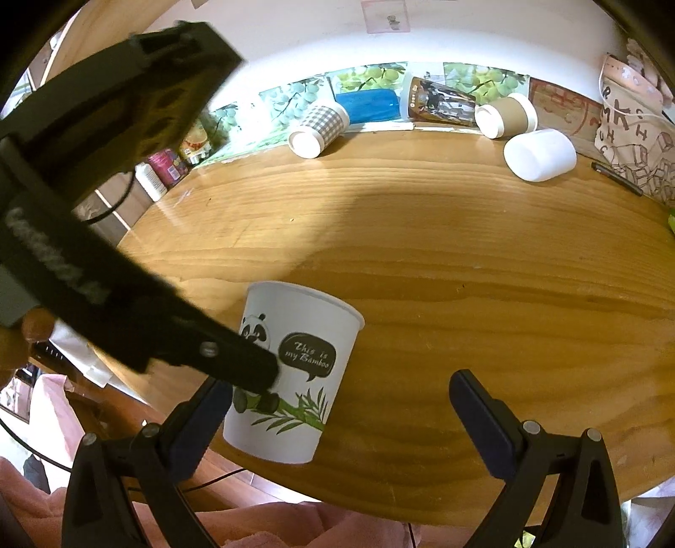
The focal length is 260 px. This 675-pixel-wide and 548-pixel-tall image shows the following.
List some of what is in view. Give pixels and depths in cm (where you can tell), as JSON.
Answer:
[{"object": "brown cup", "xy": [506, 114], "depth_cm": 24.0}, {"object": "printed bag", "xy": [633, 148]}, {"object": "white cup", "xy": [540, 154], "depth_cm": 18.1}, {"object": "blue box", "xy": [367, 106], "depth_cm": 34.6}, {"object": "checked cup", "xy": [321, 127], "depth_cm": 30.3}]

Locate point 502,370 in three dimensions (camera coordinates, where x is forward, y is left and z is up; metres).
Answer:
(0.139, -0.103, -0.047)

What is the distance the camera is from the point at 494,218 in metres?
0.205

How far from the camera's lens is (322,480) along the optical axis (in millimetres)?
131

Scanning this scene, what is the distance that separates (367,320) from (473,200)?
0.539 ft

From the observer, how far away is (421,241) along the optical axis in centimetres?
21.0

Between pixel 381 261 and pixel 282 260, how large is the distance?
0.298 feet

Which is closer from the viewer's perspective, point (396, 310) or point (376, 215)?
point (396, 310)

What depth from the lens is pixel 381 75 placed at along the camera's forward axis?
12.99 inches

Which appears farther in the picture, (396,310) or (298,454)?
(396,310)

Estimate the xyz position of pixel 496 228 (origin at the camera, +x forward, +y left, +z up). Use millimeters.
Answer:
(199, -139, 62)

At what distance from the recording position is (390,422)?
142 millimetres

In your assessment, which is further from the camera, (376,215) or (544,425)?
(376,215)

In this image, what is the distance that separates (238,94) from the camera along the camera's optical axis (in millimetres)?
404

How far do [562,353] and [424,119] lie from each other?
1.262 feet

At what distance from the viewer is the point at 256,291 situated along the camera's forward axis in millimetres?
124

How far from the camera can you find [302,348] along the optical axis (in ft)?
0.375

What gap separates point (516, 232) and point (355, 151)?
24.0 cm
